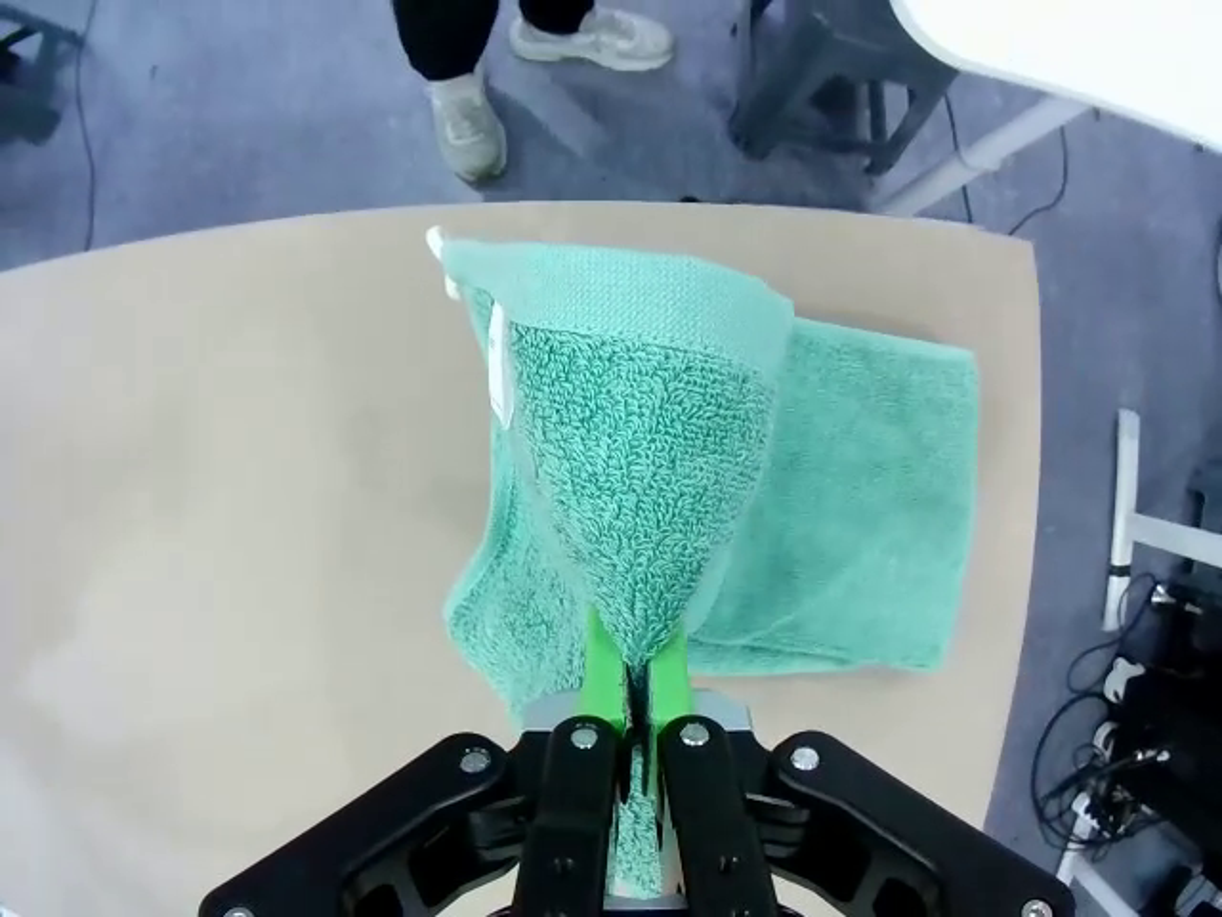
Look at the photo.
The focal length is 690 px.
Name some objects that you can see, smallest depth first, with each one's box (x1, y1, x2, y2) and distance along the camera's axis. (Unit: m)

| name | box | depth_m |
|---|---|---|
| white table | [0, 204, 1041, 917] | 0.357 |
| gray plastic stool | [729, 0, 959, 176] | 0.787 |
| white shoe | [428, 73, 508, 183] | 1.067 |
| white shoe | [510, 8, 674, 71] | 1.078 |

